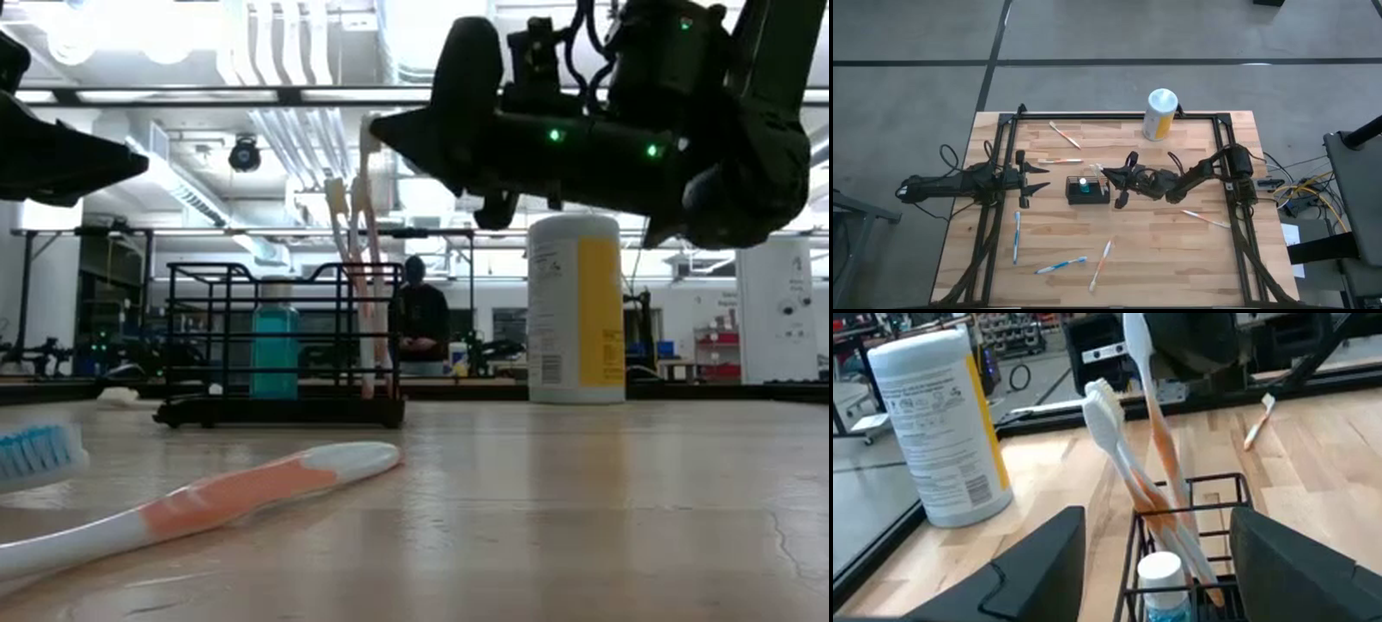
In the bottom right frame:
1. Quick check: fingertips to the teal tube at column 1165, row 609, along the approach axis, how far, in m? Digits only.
0.094
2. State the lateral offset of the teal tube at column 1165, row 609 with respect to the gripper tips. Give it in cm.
right 1.5
